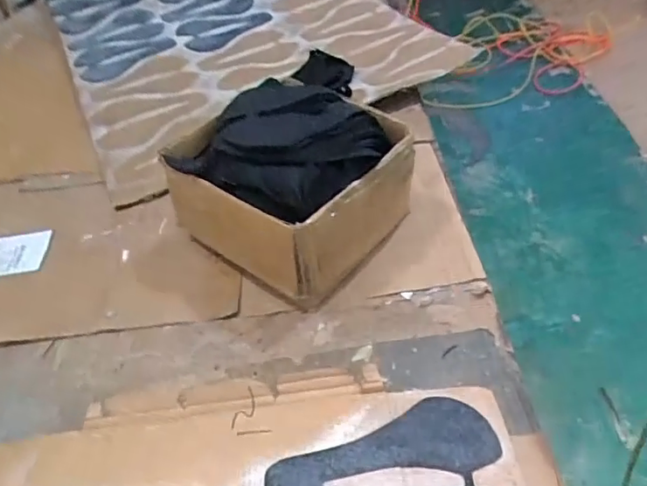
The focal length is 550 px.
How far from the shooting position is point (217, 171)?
0.75 meters

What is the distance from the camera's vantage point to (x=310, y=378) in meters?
0.65

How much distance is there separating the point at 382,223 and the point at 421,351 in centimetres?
23.2

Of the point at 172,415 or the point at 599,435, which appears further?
the point at 599,435

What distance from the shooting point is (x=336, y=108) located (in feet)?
2.62

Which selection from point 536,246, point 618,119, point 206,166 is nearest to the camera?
point 206,166

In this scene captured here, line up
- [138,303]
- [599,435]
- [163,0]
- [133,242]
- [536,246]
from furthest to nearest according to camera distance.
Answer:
[536,246], [163,0], [599,435], [133,242], [138,303]

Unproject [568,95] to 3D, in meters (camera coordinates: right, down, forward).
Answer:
(1.127, -0.677, 2.525)

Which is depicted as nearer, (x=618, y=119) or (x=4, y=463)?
(x=4, y=463)

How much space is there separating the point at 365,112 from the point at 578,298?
1.17m

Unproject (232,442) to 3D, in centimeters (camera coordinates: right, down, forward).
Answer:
(-10.2, 22.3, 61.3)

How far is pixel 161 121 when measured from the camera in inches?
45.99

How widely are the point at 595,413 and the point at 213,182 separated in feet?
3.82

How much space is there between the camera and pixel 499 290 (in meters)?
1.68

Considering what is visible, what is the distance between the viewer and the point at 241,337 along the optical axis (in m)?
0.76

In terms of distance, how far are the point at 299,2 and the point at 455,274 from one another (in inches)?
43.81

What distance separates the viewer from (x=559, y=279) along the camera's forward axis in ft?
5.72

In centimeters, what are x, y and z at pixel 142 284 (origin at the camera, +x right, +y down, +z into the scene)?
(-28.7, 6.6, 87.3)

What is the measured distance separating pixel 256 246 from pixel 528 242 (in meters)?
1.37

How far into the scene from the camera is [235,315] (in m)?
0.80

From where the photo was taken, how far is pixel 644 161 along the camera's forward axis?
2112 millimetres

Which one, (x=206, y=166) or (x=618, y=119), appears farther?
(x=618, y=119)

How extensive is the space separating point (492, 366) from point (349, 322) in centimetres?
19.5
